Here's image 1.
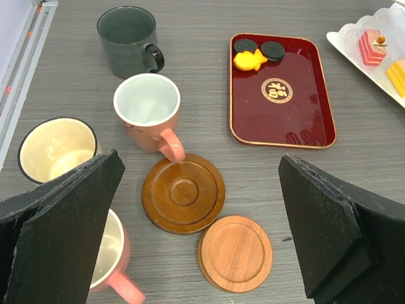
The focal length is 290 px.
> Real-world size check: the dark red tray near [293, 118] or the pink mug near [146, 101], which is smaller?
pink mug
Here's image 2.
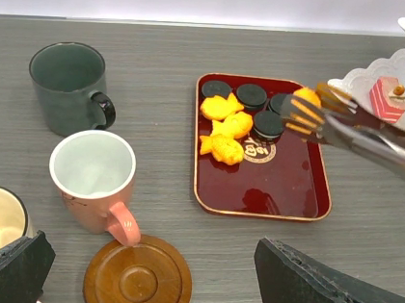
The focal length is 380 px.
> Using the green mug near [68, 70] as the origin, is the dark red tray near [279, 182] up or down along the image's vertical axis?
down
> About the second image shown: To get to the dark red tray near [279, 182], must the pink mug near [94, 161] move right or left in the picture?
right
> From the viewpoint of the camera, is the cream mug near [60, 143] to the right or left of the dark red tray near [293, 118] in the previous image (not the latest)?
left
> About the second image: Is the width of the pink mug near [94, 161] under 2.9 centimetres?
No
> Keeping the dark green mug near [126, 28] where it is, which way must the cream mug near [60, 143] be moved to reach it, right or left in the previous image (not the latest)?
right
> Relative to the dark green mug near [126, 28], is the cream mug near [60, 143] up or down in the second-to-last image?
down
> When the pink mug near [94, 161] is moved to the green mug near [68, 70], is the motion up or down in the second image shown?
up
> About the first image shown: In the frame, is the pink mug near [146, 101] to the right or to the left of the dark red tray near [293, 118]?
left
